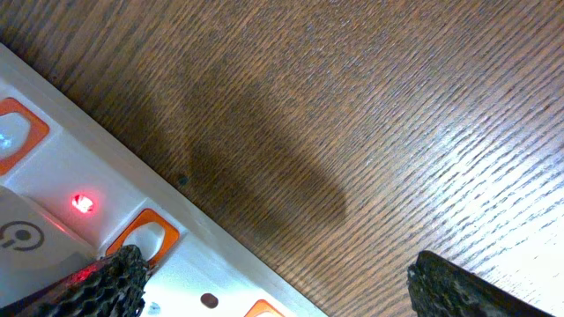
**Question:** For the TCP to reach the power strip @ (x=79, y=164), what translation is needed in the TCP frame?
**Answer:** 6.6 cm left / 3.0 cm up / 1.2 cm forward.

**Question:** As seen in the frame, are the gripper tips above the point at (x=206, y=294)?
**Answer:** Yes.

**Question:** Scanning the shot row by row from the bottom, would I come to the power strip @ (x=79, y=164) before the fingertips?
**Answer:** No.

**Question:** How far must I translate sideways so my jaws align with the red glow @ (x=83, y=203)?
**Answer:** 6.5 cm left.

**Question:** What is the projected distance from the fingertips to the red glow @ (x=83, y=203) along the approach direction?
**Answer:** 0.7 cm.

